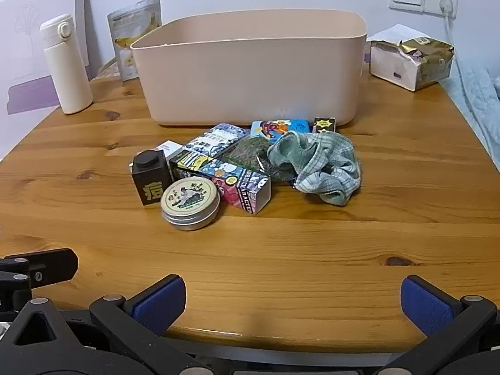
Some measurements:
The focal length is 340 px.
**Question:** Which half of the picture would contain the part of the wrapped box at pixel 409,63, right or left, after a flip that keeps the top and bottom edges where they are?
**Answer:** Left.

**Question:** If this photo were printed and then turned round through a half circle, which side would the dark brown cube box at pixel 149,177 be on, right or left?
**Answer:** Right.

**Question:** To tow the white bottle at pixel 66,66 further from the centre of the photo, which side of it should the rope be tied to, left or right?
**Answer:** Left.

